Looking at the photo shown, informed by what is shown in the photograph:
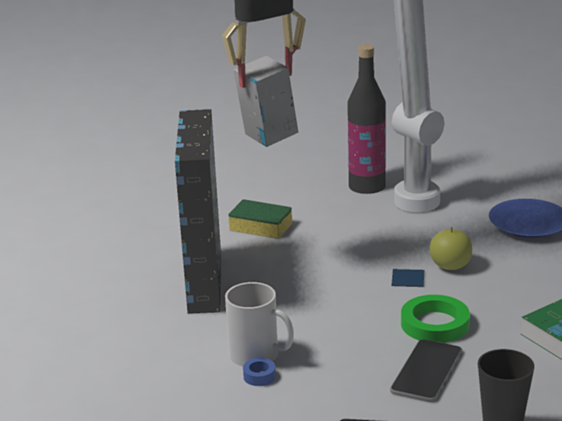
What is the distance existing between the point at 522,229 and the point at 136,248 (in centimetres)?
73.1

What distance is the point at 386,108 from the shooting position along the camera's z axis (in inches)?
117.62

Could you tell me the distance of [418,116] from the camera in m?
2.44

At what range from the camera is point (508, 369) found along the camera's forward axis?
6.246ft

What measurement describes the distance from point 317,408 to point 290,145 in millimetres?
965

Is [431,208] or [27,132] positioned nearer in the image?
[431,208]

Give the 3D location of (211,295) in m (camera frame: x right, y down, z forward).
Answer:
(-0.119, 0.146, 2.208)

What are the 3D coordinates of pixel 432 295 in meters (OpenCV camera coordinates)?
(0.259, 0.146, 2.202)

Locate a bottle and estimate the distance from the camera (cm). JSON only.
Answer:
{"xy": [367, 129], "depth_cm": 253.7}

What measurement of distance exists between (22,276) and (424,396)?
81.0 cm

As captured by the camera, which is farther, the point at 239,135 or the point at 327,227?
the point at 239,135

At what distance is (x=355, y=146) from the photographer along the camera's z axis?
2564 millimetres

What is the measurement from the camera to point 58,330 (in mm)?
2194

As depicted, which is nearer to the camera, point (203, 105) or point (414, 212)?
point (414, 212)

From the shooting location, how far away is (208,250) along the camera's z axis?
2.17 metres

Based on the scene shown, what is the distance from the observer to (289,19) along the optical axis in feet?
7.09

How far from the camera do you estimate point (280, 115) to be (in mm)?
2194

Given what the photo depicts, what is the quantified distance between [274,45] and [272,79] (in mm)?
1250
